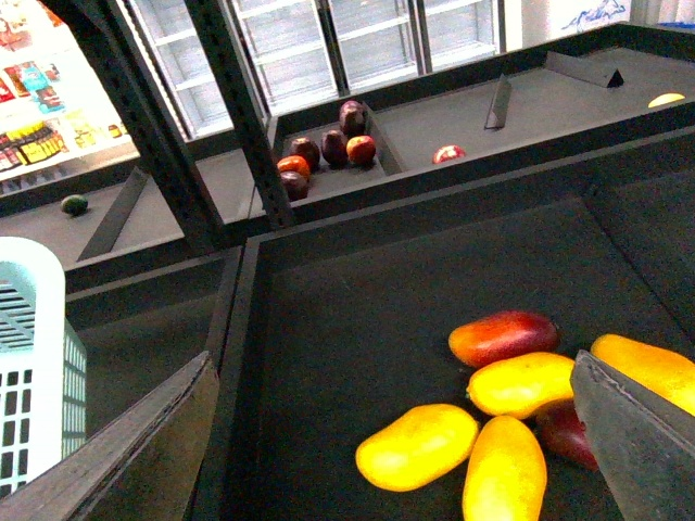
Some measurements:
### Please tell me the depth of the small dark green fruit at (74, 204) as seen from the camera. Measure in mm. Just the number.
1410

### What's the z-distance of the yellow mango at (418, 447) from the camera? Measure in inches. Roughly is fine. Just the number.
16

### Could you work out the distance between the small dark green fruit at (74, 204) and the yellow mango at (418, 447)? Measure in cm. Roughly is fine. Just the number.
144

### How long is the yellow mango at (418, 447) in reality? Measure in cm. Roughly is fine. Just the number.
12

